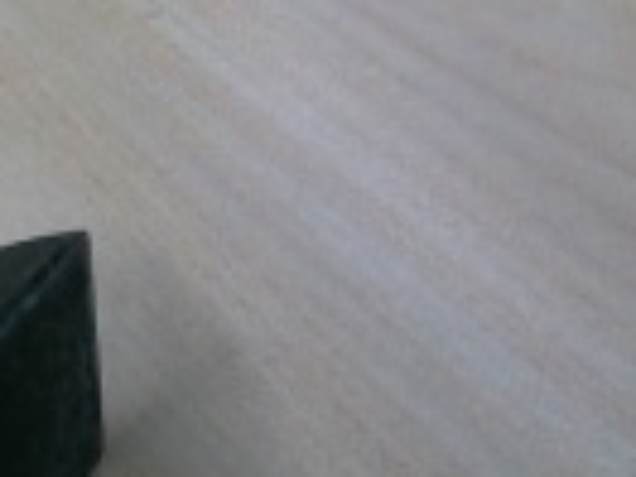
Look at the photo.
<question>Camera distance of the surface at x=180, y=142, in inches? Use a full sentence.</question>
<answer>The depth of the surface at x=180, y=142 is 4.9 inches.</answer>
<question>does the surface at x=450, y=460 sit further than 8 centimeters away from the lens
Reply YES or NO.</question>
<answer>YES</answer>
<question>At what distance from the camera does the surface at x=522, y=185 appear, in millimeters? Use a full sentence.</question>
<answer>The range from the camera to the surface at x=522, y=185 is 117 millimeters.</answer>
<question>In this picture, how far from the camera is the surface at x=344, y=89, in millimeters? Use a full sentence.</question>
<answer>The surface at x=344, y=89 is at a depth of 125 millimeters.</answer>
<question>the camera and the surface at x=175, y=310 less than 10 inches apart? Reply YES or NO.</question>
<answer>YES</answer>
